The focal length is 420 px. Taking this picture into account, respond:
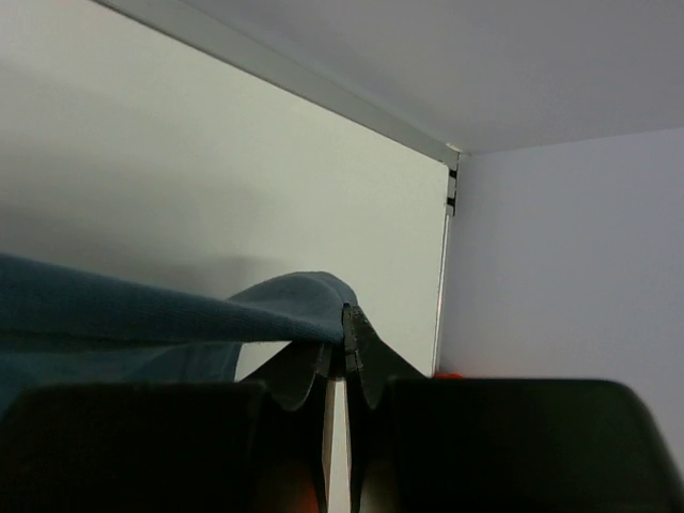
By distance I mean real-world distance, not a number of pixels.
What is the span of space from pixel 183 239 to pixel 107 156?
53mm

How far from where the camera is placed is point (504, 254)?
428 millimetres

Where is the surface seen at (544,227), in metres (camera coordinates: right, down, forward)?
(0.199, -0.027, 0.403)

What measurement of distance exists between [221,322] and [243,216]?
0.439ft

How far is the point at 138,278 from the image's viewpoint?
20.6 centimetres

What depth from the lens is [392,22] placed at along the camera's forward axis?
0.723 feet

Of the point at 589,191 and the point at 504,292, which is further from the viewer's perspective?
the point at 504,292

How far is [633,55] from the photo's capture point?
23.2 cm

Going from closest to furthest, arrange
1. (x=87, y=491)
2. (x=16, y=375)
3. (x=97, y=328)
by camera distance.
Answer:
(x=87, y=491), (x=97, y=328), (x=16, y=375)

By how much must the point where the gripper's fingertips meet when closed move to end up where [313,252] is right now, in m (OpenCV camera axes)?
(-0.017, -0.022, 0.140)

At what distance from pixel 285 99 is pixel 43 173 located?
14.4 cm

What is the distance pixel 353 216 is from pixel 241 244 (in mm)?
99

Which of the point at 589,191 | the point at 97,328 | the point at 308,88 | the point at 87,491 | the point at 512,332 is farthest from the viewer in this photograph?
the point at 512,332

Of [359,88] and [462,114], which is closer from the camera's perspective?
[359,88]

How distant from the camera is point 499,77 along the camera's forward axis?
0.268 meters

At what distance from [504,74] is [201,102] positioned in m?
0.186

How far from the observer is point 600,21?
206 millimetres

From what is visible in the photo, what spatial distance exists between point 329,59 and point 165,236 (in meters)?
0.151

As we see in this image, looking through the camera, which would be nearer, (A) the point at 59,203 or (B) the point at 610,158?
(A) the point at 59,203

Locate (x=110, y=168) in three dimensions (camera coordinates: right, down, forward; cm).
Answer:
(-10.6, -4.0, 19.5)

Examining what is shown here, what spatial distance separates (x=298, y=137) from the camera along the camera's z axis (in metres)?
0.275

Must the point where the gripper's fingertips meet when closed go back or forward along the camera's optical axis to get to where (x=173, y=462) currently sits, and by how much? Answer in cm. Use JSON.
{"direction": "back", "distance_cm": 11.7}

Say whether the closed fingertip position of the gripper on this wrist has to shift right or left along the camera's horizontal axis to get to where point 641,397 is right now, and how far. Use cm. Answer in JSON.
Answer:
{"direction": "right", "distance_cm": 2.3}

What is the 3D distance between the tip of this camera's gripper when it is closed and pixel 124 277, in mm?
115

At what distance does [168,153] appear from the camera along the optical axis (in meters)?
0.214

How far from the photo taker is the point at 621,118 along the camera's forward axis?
1.046 ft

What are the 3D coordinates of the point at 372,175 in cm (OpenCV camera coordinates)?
(2.7, -6.2, 33.1)
